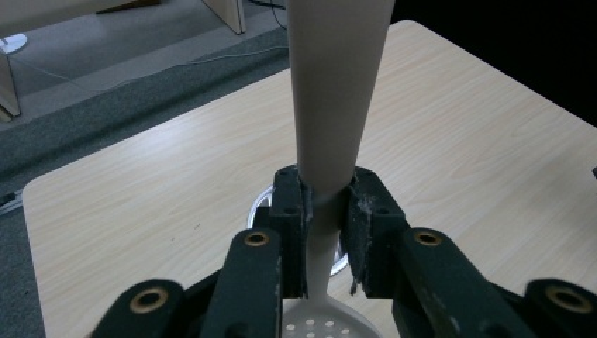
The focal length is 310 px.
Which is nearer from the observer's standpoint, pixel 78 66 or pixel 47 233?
pixel 47 233

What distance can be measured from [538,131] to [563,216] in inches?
6.10

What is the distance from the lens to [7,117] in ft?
4.635

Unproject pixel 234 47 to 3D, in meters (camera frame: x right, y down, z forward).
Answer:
(-0.363, -0.690, 1.722)

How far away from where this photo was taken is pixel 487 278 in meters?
0.364

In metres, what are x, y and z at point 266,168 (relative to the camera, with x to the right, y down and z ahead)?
(-0.048, -0.002, 0.457)

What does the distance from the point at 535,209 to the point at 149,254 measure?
0.517 metres

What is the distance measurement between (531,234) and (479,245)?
7.5 cm

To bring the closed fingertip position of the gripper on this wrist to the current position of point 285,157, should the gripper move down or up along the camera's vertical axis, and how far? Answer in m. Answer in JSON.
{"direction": "up", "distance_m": 0.026}

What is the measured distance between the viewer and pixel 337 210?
0.106m

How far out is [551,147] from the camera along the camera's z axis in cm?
47.6

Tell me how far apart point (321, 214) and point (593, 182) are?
21.09 inches

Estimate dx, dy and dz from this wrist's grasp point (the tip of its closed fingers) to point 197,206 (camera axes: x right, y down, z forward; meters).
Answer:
(-0.149, 0.044, 0.309)

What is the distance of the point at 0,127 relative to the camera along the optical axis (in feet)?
4.567

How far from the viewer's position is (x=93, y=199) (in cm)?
42.9

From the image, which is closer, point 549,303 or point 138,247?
point 549,303

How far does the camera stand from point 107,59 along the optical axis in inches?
65.62

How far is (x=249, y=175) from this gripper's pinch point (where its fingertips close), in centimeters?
34.7

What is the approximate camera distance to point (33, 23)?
48.99 inches

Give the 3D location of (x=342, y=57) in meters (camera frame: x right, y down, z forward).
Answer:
(0.009, -0.023, 0.062)

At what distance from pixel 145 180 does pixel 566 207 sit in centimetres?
59.4

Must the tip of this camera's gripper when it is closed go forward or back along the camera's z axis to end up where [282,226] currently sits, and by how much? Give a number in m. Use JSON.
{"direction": "back", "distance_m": 0.036}

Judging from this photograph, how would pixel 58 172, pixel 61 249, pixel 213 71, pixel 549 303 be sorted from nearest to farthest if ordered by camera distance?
pixel 549 303
pixel 61 249
pixel 58 172
pixel 213 71

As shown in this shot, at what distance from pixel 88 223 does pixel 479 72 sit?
70.0 centimetres

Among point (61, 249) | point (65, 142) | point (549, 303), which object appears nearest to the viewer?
point (549, 303)

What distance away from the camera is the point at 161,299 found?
0.058 m

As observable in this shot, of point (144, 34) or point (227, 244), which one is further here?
point (144, 34)
